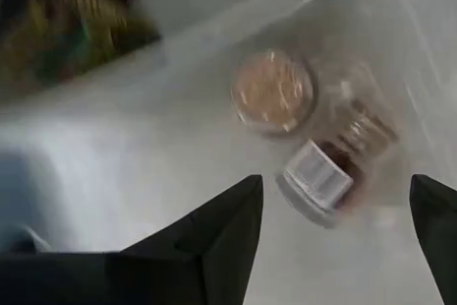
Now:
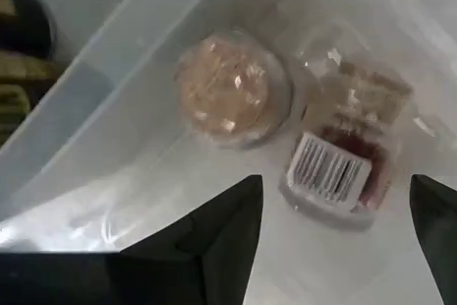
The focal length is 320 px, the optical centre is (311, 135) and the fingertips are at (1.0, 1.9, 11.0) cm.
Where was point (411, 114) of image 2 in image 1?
[392, 154]
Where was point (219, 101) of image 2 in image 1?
[262, 96]
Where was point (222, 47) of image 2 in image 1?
[280, 59]
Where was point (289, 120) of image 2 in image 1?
[303, 127]
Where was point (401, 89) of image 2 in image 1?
[391, 134]
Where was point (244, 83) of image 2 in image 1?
[284, 89]
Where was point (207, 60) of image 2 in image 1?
[265, 65]
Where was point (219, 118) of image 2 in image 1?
[259, 108]
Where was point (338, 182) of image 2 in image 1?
[323, 185]
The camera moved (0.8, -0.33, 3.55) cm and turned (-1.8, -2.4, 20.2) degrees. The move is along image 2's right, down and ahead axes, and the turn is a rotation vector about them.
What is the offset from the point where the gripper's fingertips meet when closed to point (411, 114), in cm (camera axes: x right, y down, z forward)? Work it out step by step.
In image 1: (392, 154)
Lens distortion: small
With the camera's turn undone = (392, 154) rotated by (1.8, 2.4, -20.2) degrees = (406, 112)
Disparity in x = 406 − 411 = -5 px, too small to triangulate
Depth by eye ≈ 14.9 cm
Right of the camera = (x − centre x) × depth / focal length = (411 − 311) × 14.9 / 320 = 4.7 cm
Down from the camera = (y − centre y) × depth / focal length = (114 − 135) × 14.9 / 320 = -1.0 cm
From the fingertips = (right, down, depth) − fingertips = (4.7, -1.0, 14.9) − (1.0, 1.9, 11.0) = (3.7, -2.9, 3.9) cm
Would closing now pinch that exact spot? no
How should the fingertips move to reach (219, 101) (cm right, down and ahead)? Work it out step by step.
In image 1: (262, 96)
Lens distortion: small
With the camera's turn undone = (262, 96) rotated by (1.8, 2.4, -20.2) degrees = (263, 103)
Disparity in x = 263 − 219 = 44 px
Pixels from centre = 263 − 311 = -48 px
Depth = (focal length × move right − pixels from centre × move ahead) / disparity = (320 × 0.8 − (-48) × 3.55) / 44 = (256 − (-170.4)) / 44 = 426.4 / 44 = 9.7 cm
Right of the camera = (x − centre x) × depth / focal length = (219 − 311) × 9.7 / 320 = -2.8 cm
Down from the camera = (y − centre y) × depth / focal length = (101 − 135) × 9.7 / 320 = -1.0 cm
From the fingertips = (right, down, depth) − fingertips = (-2.8, -1.0, 9.7) − (1.0, 1.9, 11.0) = (-3.8, -2.9, -1.3) cm
Would closing now pinch that exact spot? no
